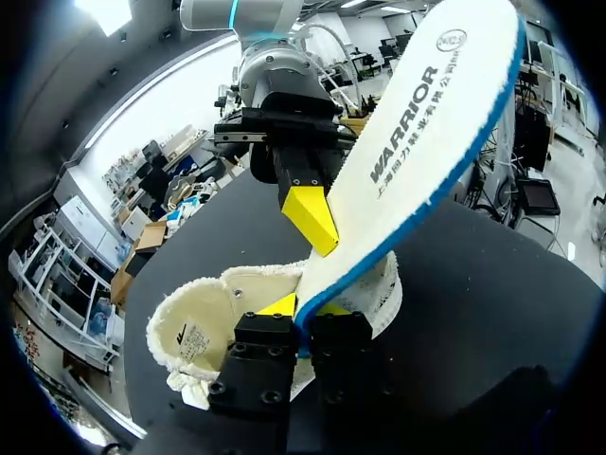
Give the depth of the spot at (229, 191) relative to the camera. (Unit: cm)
50.5 cm
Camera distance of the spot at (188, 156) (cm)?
339.3 cm
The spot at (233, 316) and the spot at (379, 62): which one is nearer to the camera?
the spot at (233, 316)
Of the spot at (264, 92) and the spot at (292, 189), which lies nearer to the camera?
the spot at (292, 189)
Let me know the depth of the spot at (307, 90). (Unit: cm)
15.0 cm
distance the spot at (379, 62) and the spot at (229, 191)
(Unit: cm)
687.3 cm
